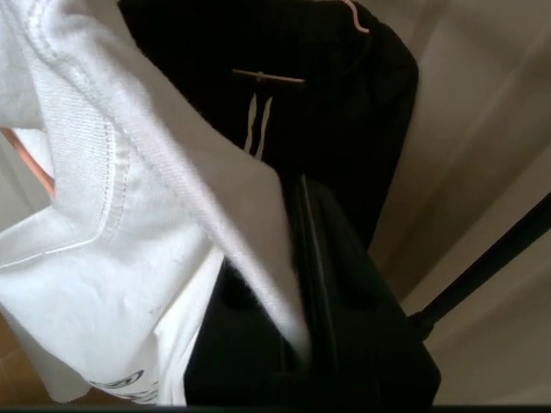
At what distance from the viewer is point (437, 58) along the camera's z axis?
541mm

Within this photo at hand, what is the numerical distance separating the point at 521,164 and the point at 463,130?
91 millimetres

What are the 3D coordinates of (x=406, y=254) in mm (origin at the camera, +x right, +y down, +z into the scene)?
(279, 103, 814)

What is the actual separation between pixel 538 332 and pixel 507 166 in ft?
1.014

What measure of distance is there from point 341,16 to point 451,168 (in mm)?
307

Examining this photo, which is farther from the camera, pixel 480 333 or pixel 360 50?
pixel 480 333

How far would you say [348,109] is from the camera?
0.592 m

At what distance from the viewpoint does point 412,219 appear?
2.465 ft

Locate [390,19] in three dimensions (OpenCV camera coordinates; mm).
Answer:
(169, -276, 557)

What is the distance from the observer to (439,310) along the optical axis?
422 millimetres

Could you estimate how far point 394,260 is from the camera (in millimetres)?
852

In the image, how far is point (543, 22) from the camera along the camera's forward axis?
1.388 ft

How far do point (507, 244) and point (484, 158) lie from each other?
0.934ft

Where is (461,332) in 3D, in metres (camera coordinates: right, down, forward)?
(0.385, 0.262, 0.792)

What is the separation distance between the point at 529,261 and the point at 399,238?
0.252 metres

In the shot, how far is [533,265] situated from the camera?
589 mm

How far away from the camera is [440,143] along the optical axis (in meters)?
0.616

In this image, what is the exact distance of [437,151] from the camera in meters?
0.626

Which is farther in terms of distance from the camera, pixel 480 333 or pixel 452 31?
pixel 480 333

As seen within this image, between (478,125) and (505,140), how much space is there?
0.041 metres
